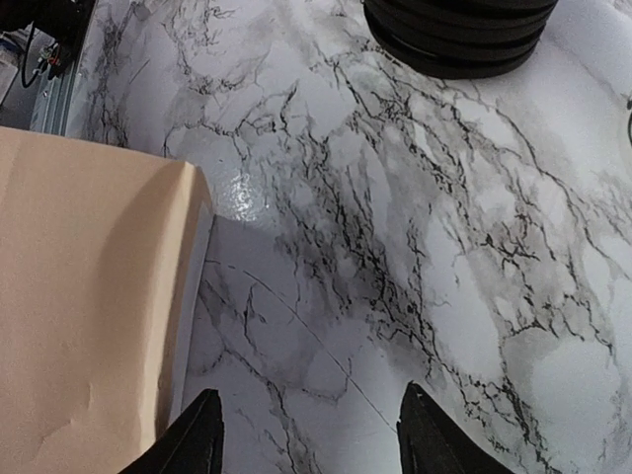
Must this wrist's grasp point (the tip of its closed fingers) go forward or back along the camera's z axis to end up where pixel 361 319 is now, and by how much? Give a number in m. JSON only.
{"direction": "forward", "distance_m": 0.052}

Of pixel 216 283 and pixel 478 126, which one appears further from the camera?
pixel 216 283

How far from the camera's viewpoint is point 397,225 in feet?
0.483

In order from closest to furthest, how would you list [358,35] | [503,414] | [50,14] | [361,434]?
1. [503,414]
2. [361,434]
3. [358,35]
4. [50,14]

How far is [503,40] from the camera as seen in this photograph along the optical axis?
10.2 centimetres

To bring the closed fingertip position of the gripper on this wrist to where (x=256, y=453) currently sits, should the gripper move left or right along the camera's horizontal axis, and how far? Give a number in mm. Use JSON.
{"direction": "left", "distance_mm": 28}

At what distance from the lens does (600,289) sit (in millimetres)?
107

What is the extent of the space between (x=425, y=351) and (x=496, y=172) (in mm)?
84

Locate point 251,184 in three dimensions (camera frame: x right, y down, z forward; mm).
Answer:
(-30, -27, 180)

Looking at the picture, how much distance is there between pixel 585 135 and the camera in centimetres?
11.8

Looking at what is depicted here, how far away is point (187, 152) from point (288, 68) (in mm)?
83

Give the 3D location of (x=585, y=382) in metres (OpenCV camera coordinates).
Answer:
(0.119, 0.063, 0.102)

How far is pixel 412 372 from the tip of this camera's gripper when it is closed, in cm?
6.0

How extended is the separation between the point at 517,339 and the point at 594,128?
0.346 ft

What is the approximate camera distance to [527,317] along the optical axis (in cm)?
11.9

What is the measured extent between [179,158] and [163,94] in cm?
6.6

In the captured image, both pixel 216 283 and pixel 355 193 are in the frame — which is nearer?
pixel 355 193

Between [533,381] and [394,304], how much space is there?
7.2 cm

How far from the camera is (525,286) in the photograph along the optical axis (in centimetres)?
12.1

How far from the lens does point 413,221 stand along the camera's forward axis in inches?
5.69

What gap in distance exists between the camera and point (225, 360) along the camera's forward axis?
16.9 cm

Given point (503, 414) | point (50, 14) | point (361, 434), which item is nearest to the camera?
point (503, 414)

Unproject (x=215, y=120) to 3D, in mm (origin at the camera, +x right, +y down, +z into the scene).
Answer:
(-58, -71, 200)

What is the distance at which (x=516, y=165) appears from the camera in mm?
130

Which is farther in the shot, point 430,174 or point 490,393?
point 430,174

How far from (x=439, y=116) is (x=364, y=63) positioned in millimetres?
52

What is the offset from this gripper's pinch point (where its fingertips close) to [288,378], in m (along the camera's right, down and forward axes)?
(-0.010, 0.017, 0.060)
